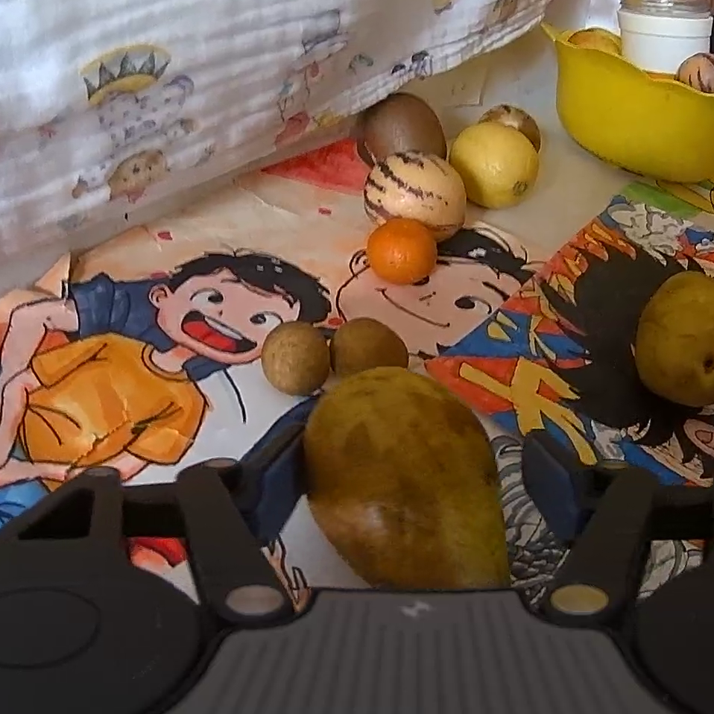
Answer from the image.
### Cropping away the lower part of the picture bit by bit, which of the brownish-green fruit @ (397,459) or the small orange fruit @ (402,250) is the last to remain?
The small orange fruit

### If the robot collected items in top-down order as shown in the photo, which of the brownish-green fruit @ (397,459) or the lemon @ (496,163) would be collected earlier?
The lemon

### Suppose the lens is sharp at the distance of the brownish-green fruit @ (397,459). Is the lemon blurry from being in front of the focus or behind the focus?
Behind the focus

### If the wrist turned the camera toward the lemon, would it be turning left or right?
Right

